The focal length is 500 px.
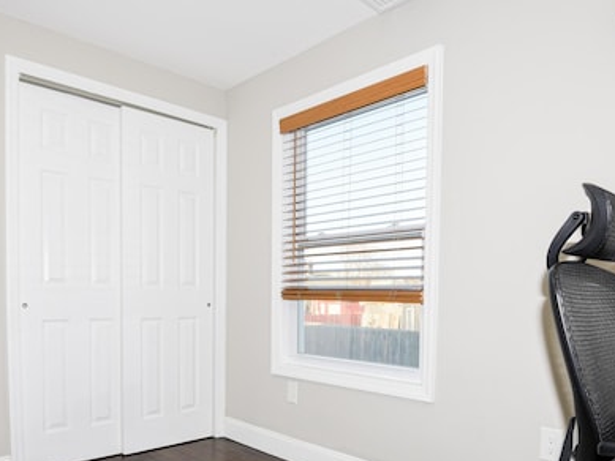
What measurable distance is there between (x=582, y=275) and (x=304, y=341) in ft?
7.35

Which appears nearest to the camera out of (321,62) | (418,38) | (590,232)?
(590,232)

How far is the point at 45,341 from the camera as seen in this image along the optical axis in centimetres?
275

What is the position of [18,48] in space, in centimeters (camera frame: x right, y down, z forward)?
(-158, -99, 270)

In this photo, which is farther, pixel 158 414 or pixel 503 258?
pixel 158 414

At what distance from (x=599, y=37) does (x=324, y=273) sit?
1732 millimetres

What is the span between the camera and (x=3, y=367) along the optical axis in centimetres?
257

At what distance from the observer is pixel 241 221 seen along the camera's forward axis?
11.5 feet

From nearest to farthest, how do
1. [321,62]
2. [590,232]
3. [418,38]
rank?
1. [590,232]
2. [418,38]
3. [321,62]

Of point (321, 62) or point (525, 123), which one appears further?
point (321, 62)

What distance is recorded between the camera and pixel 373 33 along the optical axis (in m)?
2.75

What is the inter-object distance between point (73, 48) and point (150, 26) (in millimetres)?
508

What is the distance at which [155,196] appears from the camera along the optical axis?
10.7 ft

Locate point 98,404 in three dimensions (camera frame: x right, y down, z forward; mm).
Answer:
(-1258, 1052, 2937)

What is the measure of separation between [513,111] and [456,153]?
0.29m

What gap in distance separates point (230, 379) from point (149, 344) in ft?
2.12

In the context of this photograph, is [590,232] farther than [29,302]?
No

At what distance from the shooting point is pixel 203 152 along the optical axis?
3552mm

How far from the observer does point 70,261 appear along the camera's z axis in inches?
113

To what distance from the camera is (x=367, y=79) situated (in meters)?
2.76

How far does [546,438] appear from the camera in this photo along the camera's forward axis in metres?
1.98

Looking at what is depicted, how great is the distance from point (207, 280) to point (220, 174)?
762 mm

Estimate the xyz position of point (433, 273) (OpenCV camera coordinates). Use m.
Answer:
(0.59, 0.21, 2.38)
